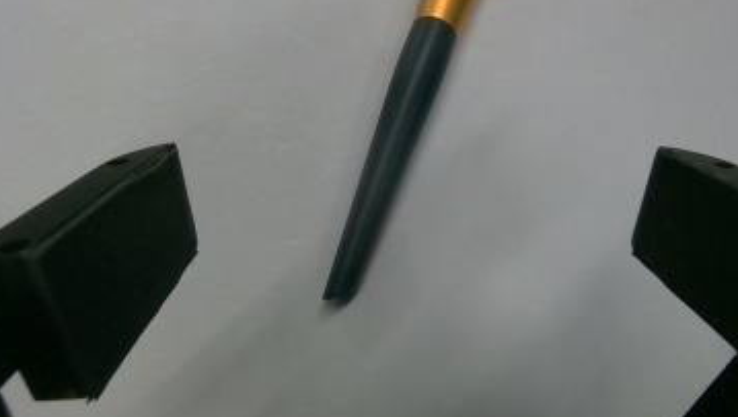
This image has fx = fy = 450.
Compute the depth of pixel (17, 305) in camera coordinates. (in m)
0.057 m
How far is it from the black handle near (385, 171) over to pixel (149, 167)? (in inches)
3.2 in
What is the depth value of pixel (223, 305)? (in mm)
144 mm
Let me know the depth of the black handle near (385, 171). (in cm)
14.6 cm
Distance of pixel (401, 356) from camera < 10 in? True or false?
True
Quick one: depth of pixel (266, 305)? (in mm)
144 mm
